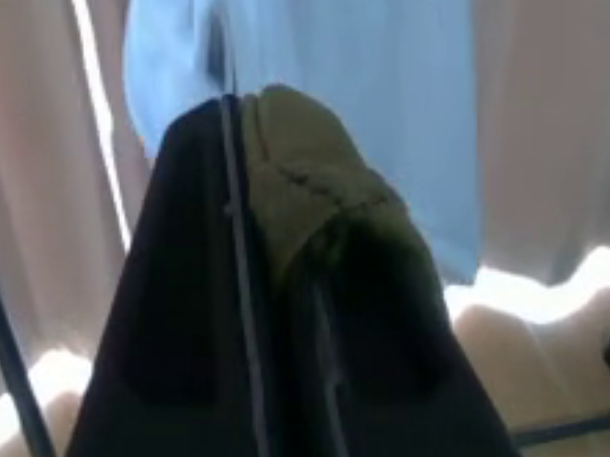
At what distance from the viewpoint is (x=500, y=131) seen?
1028mm

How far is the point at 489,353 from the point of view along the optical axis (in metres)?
1.29

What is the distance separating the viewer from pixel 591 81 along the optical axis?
1007mm

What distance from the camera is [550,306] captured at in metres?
1.31

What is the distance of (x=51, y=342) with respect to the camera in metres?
1.09

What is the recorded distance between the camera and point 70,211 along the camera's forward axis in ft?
3.09

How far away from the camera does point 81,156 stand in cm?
89.4
